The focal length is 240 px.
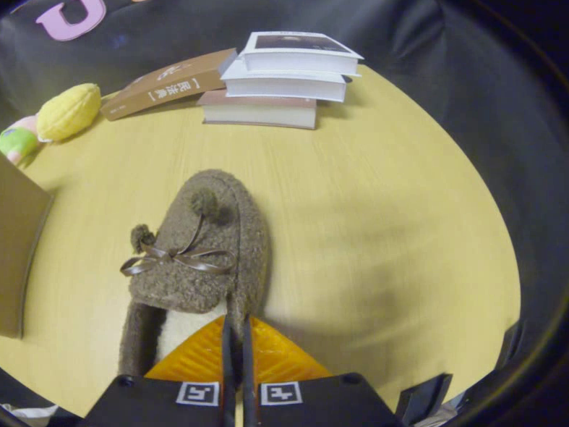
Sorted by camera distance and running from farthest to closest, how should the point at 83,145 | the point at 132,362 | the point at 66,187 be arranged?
the point at 83,145 > the point at 66,187 > the point at 132,362

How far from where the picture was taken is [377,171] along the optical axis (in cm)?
27.4

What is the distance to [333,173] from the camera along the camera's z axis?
270 mm

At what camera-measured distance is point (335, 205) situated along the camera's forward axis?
24.6cm

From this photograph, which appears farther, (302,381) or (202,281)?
(202,281)

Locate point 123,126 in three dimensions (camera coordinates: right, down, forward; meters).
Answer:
(-0.287, -0.196, 0.341)

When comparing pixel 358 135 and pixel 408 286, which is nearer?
pixel 408 286

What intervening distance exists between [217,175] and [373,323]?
0.21 meters

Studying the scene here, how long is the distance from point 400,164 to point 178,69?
16.82 inches

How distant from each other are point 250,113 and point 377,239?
0.819 ft

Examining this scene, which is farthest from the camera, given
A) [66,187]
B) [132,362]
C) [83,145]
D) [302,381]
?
[83,145]

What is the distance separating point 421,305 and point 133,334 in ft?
0.84

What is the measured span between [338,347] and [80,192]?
404mm

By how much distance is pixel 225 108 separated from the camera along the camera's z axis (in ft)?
1.00

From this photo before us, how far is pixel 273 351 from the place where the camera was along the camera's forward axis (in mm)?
98

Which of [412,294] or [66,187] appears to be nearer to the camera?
[412,294]

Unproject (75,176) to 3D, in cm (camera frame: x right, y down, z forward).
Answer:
(-34.2, -8.2, 27.8)

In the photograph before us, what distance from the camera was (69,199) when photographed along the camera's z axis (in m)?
0.25

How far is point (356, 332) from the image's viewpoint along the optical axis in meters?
0.18

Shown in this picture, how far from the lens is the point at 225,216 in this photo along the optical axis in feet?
0.59

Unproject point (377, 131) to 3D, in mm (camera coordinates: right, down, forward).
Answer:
(143, -141, 319)

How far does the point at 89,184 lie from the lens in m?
0.27

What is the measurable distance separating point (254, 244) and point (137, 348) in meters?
0.13
